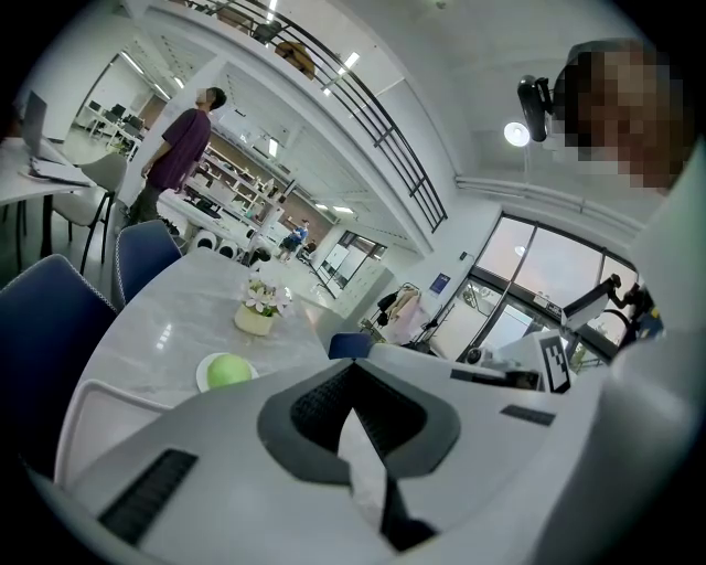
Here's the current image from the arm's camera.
Of point (368,195) and point (238,213), which has the smaller depth?
(A) point (238,213) (B) point (368,195)
(A) point (238,213)
Which is nearer to us in this shot, point (321,139) or point (285,300)?
(A) point (321,139) (B) point (285,300)
(B) point (285,300)
Range to point (498,320)?
(A) 1.44 m (B) 0.81 m (C) 2.58 m (D) 0.45 m
(C) 2.58 m
Measure point (321,139) to point (285,300), straight line.
(A) 4.29 m (B) 2.58 m (C) 7.14 m (D) 11.88 m
(B) 2.58 m
Estimate the distance from the camera to point (460,276).
(A) 3.22 m (B) 1.69 m (C) 0.88 m
(A) 3.22 m
